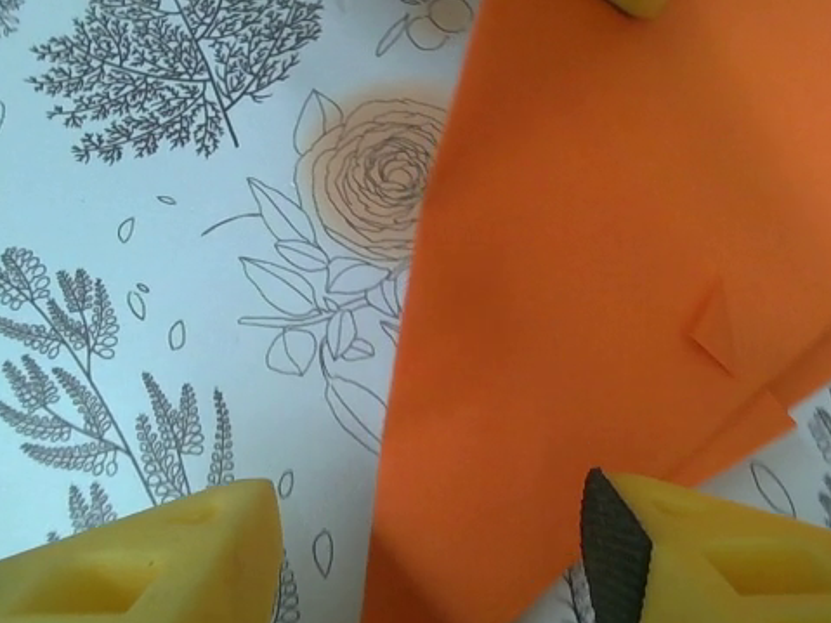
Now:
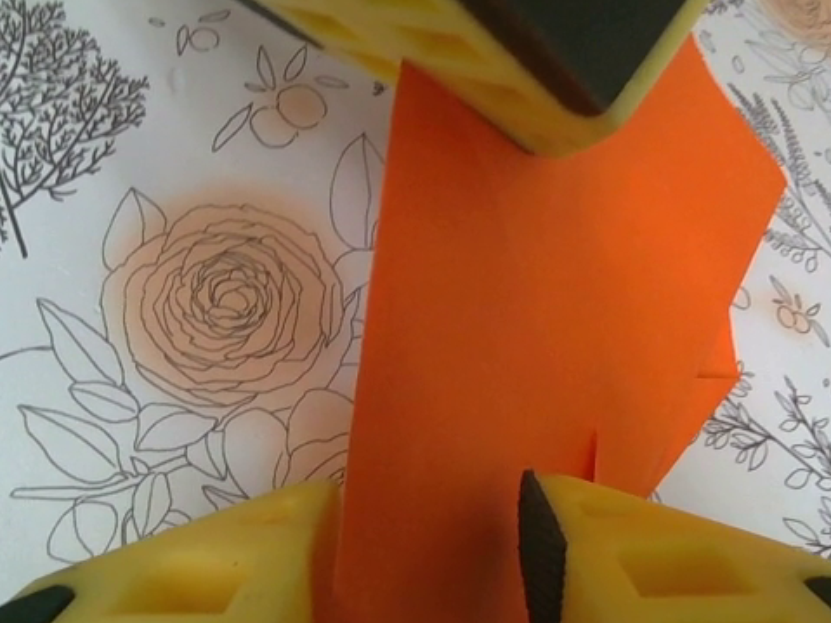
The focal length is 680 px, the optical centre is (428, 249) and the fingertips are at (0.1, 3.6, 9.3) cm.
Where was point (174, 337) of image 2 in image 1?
[353, 206]
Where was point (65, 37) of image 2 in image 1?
out of view
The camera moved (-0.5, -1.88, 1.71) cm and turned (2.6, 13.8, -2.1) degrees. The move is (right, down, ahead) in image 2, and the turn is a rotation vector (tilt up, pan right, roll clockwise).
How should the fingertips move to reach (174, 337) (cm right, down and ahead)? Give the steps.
Same point in image 1: (353, 206)
Lens distortion: small
Corrected for the turn = (353, 206) rotated by (-2.6, -13.8, 2.1) degrees = (181, 229)
Disparity in y = 229 - 337 = -108 px
Pixels from centre = 229 - 249 = -20 px
Depth = (focal length · move down - pixels from centre · move ahead) / disparity = (680 · (-1.88) - (-20) · 1.71) / (-108) = (-1278.4 - (-34.2)) / (-108) = -1244.2 / (-108) = 11.5 cm
Right of the camera = (x - centre x) · depth / focal length = (174 - 428) · 11.5 / 680 = -4.3 cm
Down from the camera = (y - centre y) · depth / focal length = (337 - 249) · 11.5 / 680 = 1.5 cm
From the fingertips = (right, down, depth) - fingertips = (-4.3, 1.5, 11.5) - (0.1, 3.6, 9.3) = (-4.4, -2.1, 2.2) cm
Between the fingers? no
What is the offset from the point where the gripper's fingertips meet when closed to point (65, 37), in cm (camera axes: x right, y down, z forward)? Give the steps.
Same point in image 1: out of view, so can't triangulate
Estimated depth ≈ 13.1 cm
Right of the camera = (x - centre x) · depth / focal length = (65 - 428) · 13.1 / 680 = -7.0 cm
Down from the camera = (y - centre y) · depth / focal length = (37 - 249) · 13.1 / 680 = -4.1 cm
From the fingertips = (right, down, depth) - fingertips = (-7.0, -4.1, 13.1) - (0.1, 3.6, 9.3) = (-7.1, -7.7, 3.8) cm
Between the fingers? no
